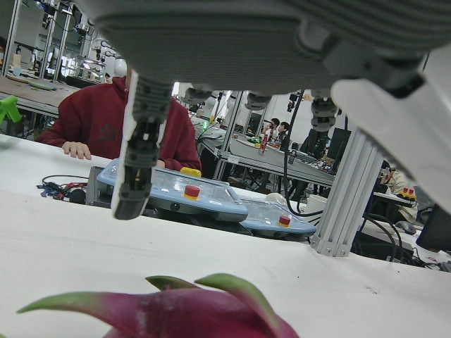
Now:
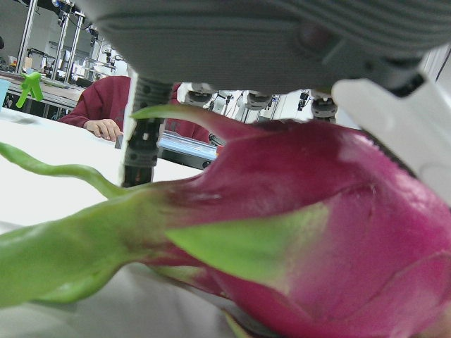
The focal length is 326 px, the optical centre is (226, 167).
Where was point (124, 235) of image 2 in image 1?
out of view
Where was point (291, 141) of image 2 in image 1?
out of view
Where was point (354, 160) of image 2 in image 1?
out of view
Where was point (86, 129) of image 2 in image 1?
[65, 150]
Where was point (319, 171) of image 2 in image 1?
out of view
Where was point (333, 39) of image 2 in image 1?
on the gripper
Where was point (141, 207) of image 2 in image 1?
out of view
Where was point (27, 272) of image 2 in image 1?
out of view
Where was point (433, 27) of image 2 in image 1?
on the gripper
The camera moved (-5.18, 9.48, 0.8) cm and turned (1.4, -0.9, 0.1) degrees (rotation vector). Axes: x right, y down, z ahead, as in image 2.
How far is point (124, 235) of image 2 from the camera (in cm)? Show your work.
In image 1: out of view, so can't triangulate
Depth ≈ 10.9 cm
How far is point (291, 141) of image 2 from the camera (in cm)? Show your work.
In image 1: out of view, so can't triangulate
Depth ≈ 11.9 cm
